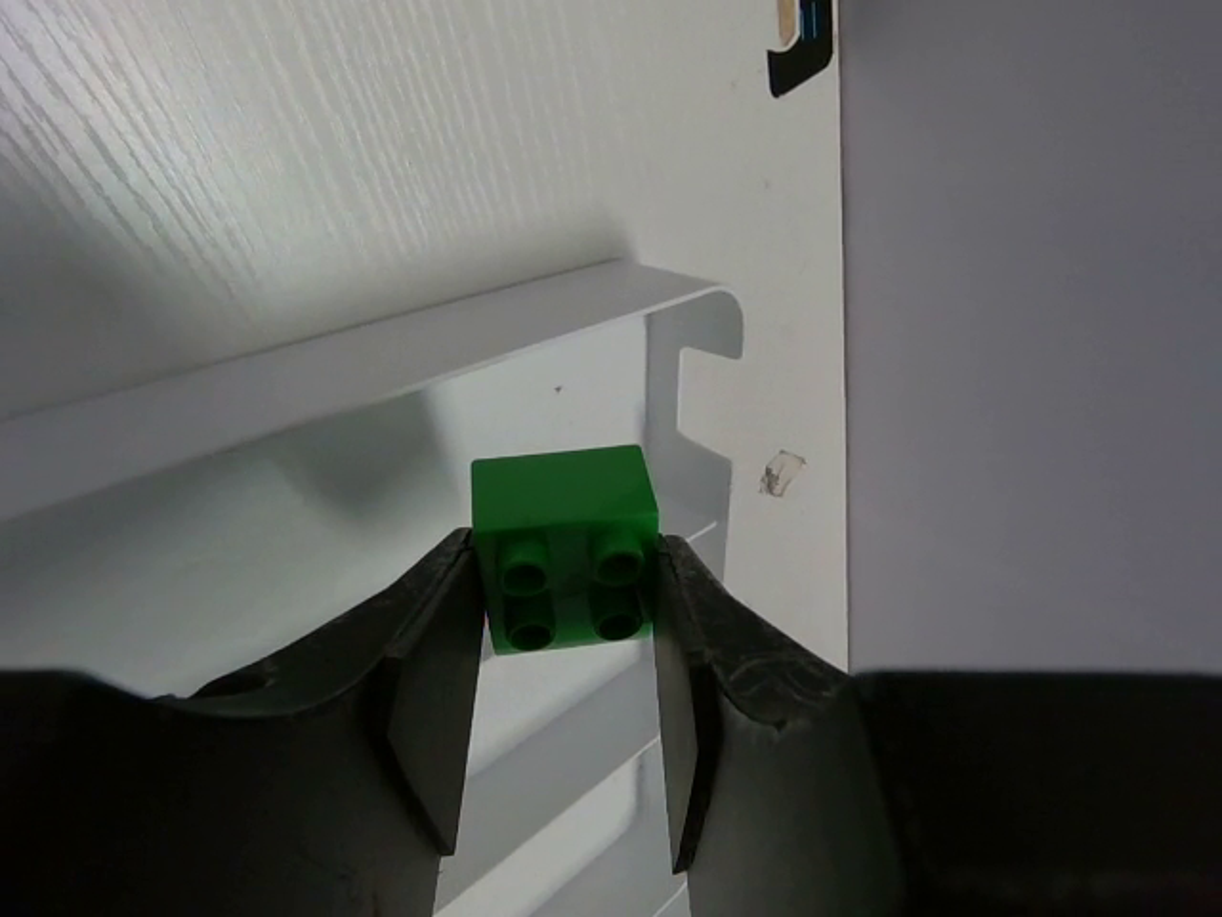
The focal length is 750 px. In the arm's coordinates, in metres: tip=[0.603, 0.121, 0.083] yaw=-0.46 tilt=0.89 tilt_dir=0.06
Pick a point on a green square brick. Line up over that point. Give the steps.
Green square brick: at (566, 516)
Spot straight below the gripper: (406, 459)
Offset right in the image ≈ -0.009 m, ignoring height (the point only appears right of the landing spot because of the viewpoint)
Offset up in the image ≈ 0.017 m, ignoring height (the point only appears below the landing spot because of the viewpoint)
Image right, in the arm's axes = (cos(yaw), sin(yaw)) = (cos(-0.46), sin(-0.46)) = (0.896, -0.444)
Image up, in the arm's axes = (-sin(yaw), cos(yaw)) = (0.444, 0.896)
Move = offset right * image right + offset up * image up = -0.009 * (0.896, -0.444) + 0.017 * (0.444, 0.896) = (-0.001, 0.019) m
Goal = tip + move = (0.603, 0.121) + (-0.001, 0.019) = (0.602, 0.140) m
Distance to move = sqrt((-0.001)^2 + 0.019^2) = 0.019 m
Lined up already (within 0.02 m)? 0.019 < 0.02, so yes
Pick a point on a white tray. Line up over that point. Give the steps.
White tray: at (478, 325)
Spot straight below the gripper: (406, 459)
Offset right in the image ≈ 0.011 m
Offset up in the image ≈ 0.036 m
Image right, in the arm's axes = (cos(yaw), sin(yaw)) = (cos(-0.46), sin(-0.46)) = (0.896, -0.444)
Image up, in the arm's axes = (-sin(yaw), cos(yaw)) = (0.444, 0.896)
Move = offset right * image right + offset up * image up = 0.011 * (0.896, -0.444) + 0.036 * (0.444, 0.896) = (0.026, 0.027) m
Goal = tip + move = (0.603, 0.121) + (0.026, 0.027) = (0.629, 0.148) m
Distance to move = sqrt(0.026^2 + 0.027^2) = 0.037 m
Lined up already (within 0.02 m)? 0.037 >= 0.02, so no
